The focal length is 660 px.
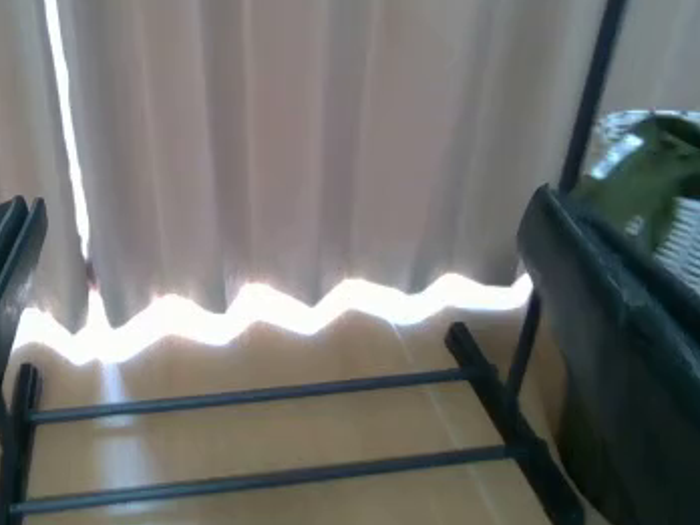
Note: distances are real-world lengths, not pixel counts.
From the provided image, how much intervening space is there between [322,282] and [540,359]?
0.37 metres

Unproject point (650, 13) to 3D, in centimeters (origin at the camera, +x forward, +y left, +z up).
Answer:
(107.8, -44.5, 37.9)

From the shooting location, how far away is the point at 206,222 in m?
1.03

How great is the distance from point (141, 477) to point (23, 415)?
213mm

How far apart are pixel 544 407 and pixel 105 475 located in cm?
64.5

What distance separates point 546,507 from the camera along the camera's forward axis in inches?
36.55

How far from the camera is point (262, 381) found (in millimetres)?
1060

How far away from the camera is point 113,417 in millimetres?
964

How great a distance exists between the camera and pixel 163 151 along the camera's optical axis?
0.97 m

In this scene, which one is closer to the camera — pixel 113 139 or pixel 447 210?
pixel 113 139

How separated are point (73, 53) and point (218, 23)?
20.2 cm

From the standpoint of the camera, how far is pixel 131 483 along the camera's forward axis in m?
0.88

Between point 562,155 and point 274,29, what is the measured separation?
53.4 cm

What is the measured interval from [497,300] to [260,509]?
60.2cm

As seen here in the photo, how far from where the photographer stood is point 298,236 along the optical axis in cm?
109.6

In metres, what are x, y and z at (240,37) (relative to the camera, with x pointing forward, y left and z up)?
(0.907, 0.156, 0.318)

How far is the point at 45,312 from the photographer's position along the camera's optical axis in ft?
3.51

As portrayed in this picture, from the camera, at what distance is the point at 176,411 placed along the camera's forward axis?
3.248ft

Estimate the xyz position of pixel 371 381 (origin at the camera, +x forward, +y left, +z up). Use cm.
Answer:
(107.8, -2.7, -18.7)

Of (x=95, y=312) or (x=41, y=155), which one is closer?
(x=41, y=155)
